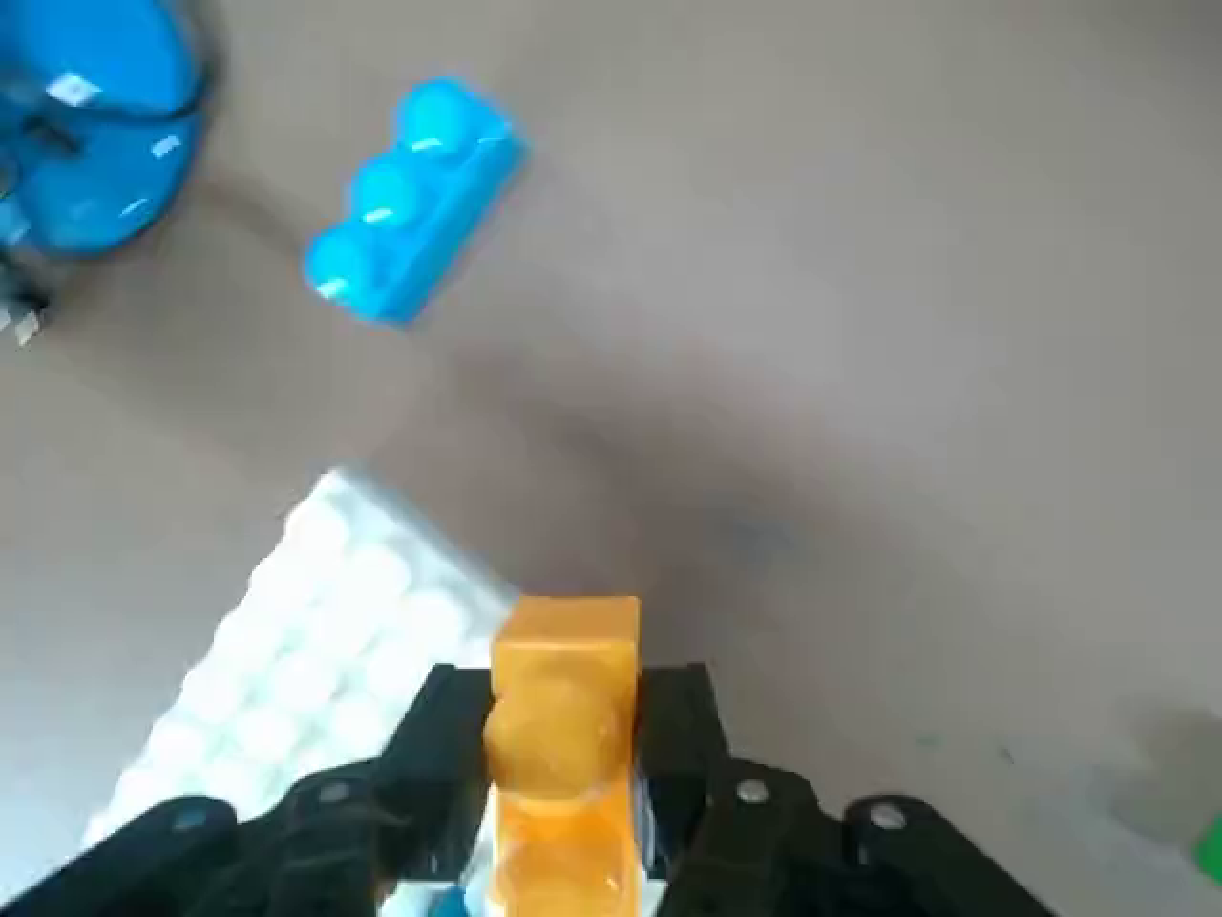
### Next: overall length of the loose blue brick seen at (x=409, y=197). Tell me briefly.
It measures roughly 9.7cm.

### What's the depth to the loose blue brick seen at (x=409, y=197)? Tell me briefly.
Roughly 27.6cm from the viewpoint.

